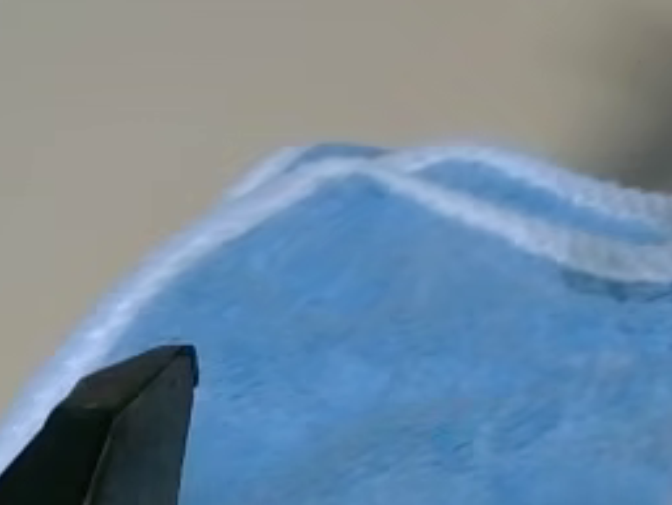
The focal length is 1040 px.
What's nearer the camera in this picture, point x=231, y=92 or point x=662, y=367?
[A] point x=231, y=92
[B] point x=662, y=367
Answer:
[B]
camera to point x=615, y=24 distance pls
[A] 370 mm
[B] 227 mm
[C] 602 mm
Answer:
[A]
Which of point x=152, y=11 and point x=644, y=124 is at the greater distance from the camera?
[A] point x=152, y=11
[B] point x=644, y=124
Answer:
[A]
What's the z-distance of point x=621, y=124 from the camera?
[A] 329 mm
[B] 1723 mm
[C] 992 mm
[D] 571 mm
Answer:
[A]
Checking: how far is point x=380, y=32 from my camera right now?
[A] 193 mm
[B] 370 mm
[C] 709 mm
[D] 1359 mm
Answer:
[B]
Can you estimate how far point x=621, y=124 is from point x=662, y=367?
[A] 134 mm
[B] 189 mm
Answer:
[A]
